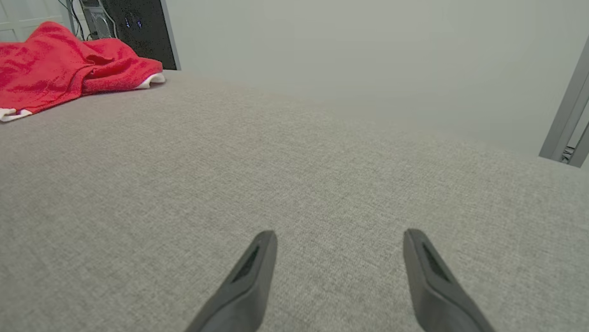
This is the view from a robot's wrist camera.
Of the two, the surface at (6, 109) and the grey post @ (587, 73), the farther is the grey post @ (587, 73).
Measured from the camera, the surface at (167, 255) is 15 cm away.
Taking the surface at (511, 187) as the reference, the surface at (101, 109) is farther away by 16 cm.
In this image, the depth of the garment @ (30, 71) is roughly 39 cm.
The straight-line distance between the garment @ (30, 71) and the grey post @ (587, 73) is 72 cm.
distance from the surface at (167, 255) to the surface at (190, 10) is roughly 93 cm
